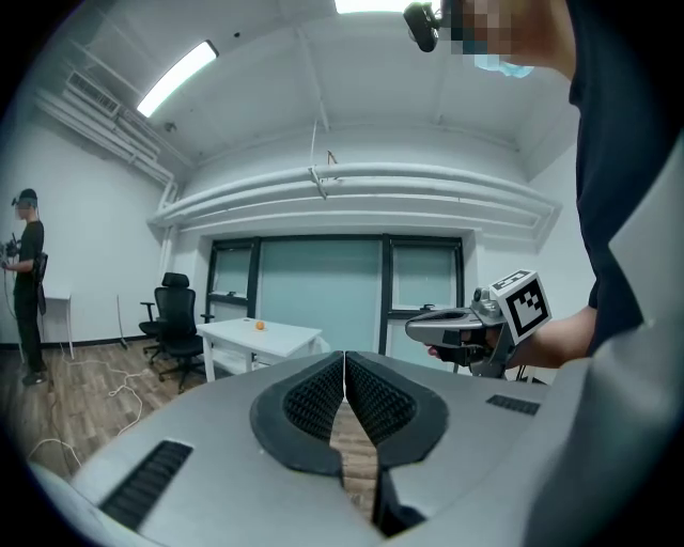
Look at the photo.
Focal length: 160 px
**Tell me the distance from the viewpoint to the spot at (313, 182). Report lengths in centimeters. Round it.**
Around 123cm

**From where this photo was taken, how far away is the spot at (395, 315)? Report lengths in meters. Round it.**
Around 1.71m

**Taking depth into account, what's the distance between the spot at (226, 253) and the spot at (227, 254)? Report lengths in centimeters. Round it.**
Around 3cm

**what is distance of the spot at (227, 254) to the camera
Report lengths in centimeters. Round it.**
Around 222cm

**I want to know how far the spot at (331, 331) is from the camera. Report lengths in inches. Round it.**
Around 73in

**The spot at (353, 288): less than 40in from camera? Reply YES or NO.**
NO

